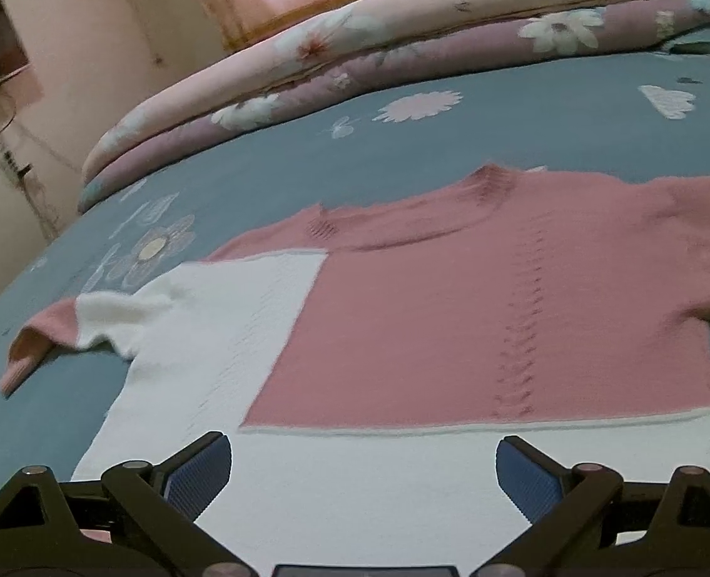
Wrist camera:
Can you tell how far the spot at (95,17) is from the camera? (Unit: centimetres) 180.8 cm
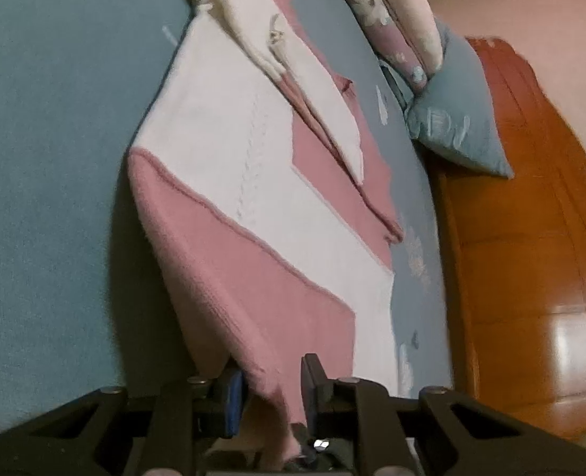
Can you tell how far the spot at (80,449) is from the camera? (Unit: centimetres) 5.9 cm
